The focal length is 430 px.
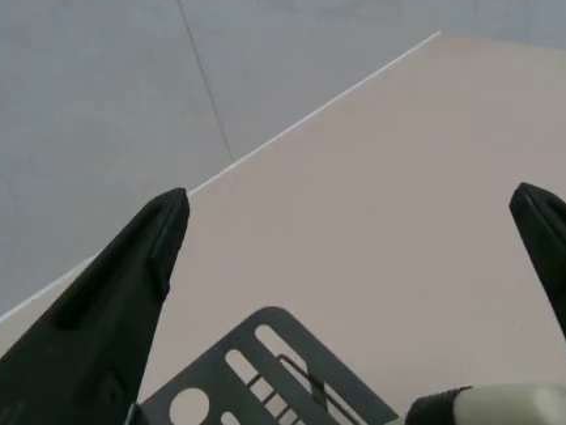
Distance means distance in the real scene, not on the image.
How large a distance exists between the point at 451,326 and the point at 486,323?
0.116ft

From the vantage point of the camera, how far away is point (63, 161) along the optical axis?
0.54m

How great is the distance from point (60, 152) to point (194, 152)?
0.18m

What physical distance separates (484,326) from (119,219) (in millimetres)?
478

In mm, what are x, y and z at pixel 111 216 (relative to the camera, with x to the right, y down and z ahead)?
(-229, 6, 598)

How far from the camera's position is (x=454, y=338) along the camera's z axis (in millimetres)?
411

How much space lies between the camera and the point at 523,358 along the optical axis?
1.241 ft

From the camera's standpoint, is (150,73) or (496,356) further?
(150,73)

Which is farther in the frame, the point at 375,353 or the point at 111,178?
the point at 111,178

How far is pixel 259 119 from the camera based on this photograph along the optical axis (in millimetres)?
703

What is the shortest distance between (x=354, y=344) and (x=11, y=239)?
410 millimetres

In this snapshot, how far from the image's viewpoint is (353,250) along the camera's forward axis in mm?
534

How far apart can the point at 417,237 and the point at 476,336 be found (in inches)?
6.19

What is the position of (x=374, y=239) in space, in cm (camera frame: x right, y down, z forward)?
(11.9, 3.6, 54.4)

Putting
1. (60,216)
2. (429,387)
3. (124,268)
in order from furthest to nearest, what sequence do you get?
(60,216), (429,387), (124,268)

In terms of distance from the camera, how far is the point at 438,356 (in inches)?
15.71

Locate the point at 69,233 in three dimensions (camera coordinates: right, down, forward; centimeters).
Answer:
(-26.8, 2.7, 56.6)

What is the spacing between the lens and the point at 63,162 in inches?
21.12

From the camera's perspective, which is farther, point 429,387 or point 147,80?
point 147,80

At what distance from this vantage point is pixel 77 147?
0.54 meters

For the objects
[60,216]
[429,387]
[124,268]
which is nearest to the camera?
[124,268]

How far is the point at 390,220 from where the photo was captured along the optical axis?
0.56 metres

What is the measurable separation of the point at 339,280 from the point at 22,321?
0.39m
